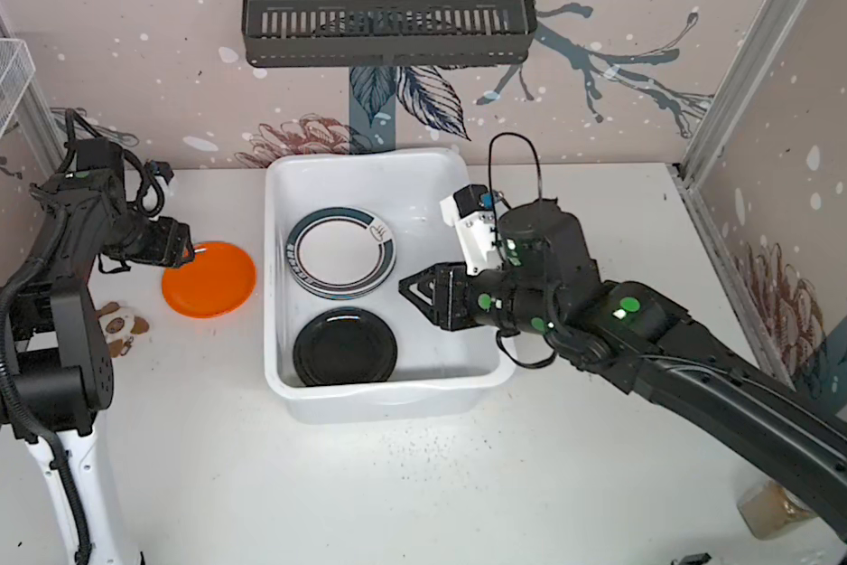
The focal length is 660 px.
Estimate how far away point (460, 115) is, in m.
1.198
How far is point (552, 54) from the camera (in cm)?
110.5
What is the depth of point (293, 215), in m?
1.116
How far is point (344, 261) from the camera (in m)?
1.073
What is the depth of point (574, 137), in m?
1.232
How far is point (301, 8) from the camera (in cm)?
96.2
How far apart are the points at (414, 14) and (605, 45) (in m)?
0.318
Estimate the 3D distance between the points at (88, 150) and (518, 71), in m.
0.709
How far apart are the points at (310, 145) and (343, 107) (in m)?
0.106
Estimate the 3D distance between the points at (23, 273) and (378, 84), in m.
0.713
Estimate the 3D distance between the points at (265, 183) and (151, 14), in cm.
32.0
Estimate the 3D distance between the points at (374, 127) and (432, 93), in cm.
12.2
